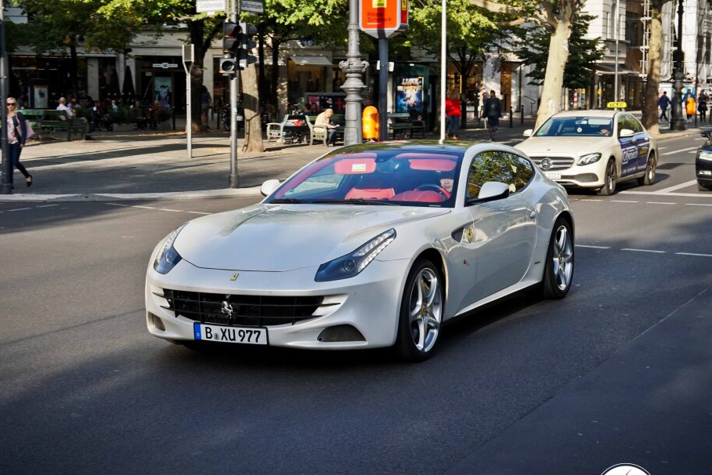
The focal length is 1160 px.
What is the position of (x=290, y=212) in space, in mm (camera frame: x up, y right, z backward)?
(169, -445, -7949)

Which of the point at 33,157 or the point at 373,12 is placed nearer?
the point at 373,12

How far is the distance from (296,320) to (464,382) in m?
1.06

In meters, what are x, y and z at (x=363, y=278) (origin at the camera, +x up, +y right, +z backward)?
(-0.24, 0.05, -6.92)

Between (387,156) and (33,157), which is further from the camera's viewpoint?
(33,157)

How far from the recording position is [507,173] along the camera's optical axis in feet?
29.9

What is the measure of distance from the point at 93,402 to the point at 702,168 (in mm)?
16527

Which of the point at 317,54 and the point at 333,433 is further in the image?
the point at 317,54

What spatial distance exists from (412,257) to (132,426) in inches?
83.8

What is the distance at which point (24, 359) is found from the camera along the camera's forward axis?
7.48 metres

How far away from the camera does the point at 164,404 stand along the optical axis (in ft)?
20.9

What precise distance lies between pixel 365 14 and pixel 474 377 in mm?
14713

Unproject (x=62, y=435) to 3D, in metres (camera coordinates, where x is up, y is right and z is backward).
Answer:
(-0.97, -1.45, -5.73)

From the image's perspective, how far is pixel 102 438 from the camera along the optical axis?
5.68 meters

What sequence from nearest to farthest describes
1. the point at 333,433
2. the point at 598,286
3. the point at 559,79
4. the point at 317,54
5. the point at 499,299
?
1. the point at 333,433
2. the point at 499,299
3. the point at 598,286
4. the point at 559,79
5. the point at 317,54

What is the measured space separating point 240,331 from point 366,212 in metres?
1.31

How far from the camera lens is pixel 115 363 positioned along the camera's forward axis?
290 inches

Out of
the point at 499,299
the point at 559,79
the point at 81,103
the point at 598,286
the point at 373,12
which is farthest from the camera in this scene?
the point at 81,103

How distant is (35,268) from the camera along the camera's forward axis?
1171 cm

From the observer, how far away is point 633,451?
5506mm

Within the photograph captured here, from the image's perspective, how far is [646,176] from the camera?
2252 centimetres

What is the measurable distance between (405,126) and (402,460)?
1333 inches

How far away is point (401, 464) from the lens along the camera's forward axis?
529 cm
